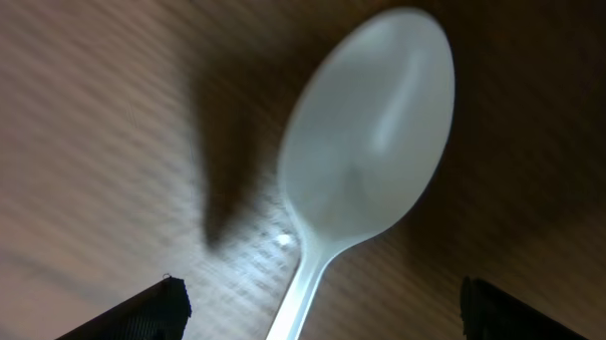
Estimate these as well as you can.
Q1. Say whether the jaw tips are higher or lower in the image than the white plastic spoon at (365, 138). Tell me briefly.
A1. In the image, the jaw tips appear lower than the white plastic spoon at (365, 138).

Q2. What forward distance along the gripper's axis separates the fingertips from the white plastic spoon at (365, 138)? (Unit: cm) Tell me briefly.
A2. About 1.0 cm along the axis.

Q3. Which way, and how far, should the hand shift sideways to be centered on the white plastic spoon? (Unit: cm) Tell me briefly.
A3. Best guess: 1.3 cm right.

